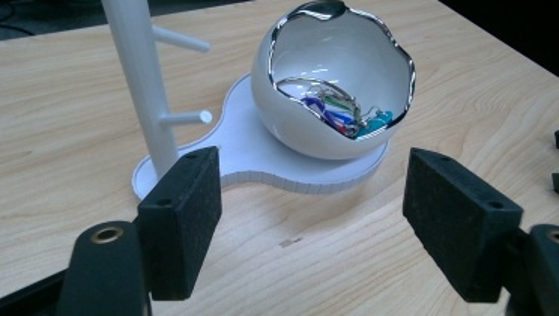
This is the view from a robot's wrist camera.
What distance is point x=125, y=86 from the camera at? No need to be exact. Write numbers in words. Answer: Three hundred thirty-nine millimetres.
Do you have the white pegged post in sight? Answer: Yep.
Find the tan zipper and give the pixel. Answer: Not found.
